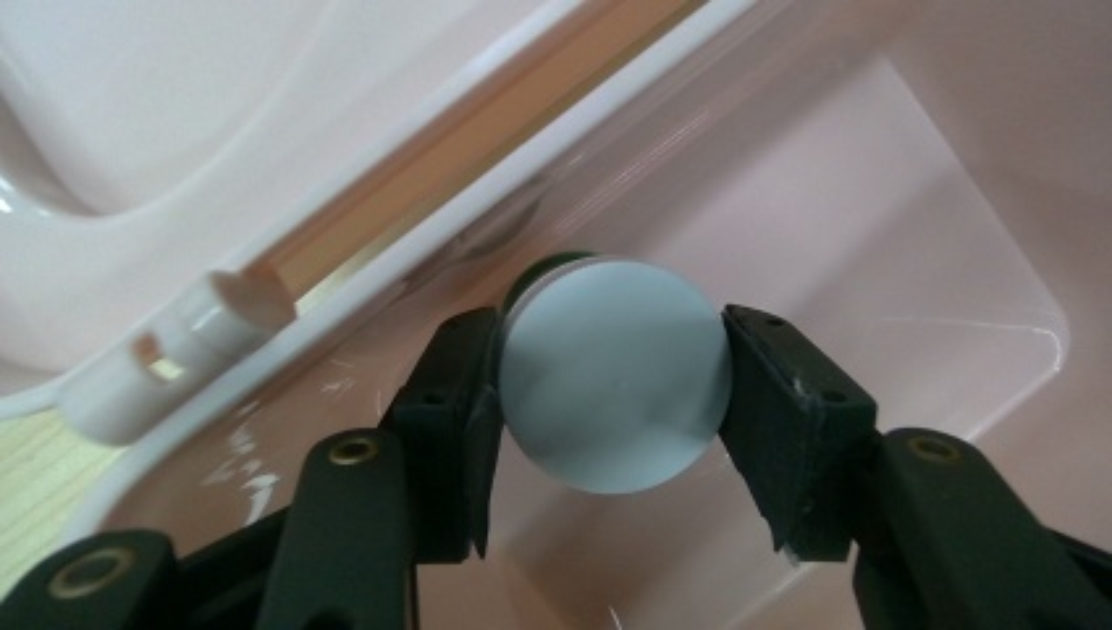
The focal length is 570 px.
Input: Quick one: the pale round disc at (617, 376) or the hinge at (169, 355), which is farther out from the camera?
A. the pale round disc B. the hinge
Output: A
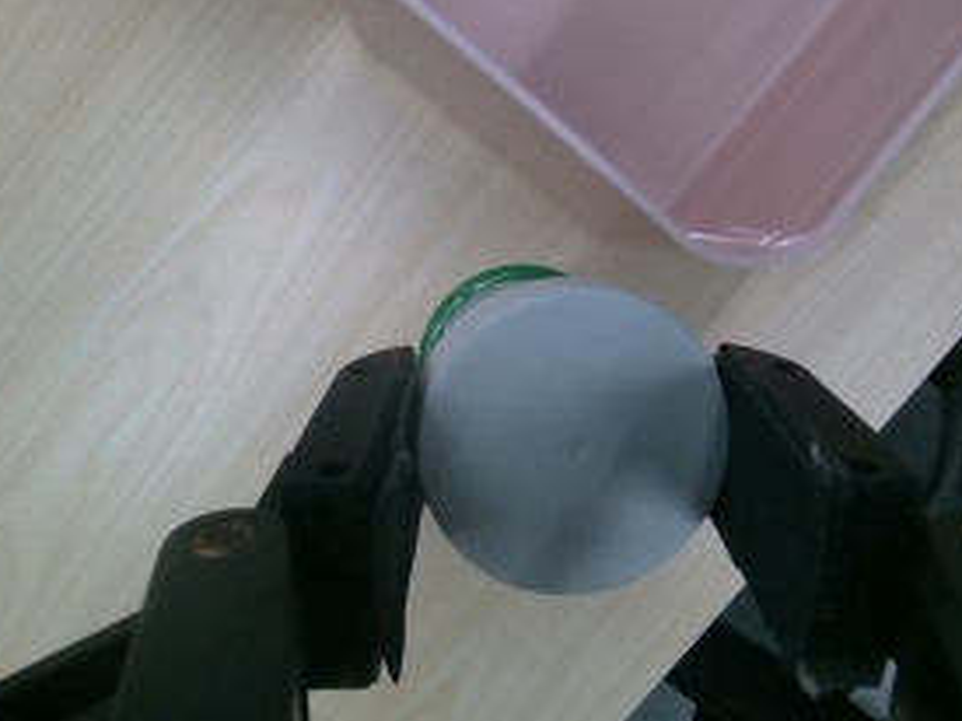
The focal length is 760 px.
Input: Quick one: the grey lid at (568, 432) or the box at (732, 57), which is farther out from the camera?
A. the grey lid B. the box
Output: B
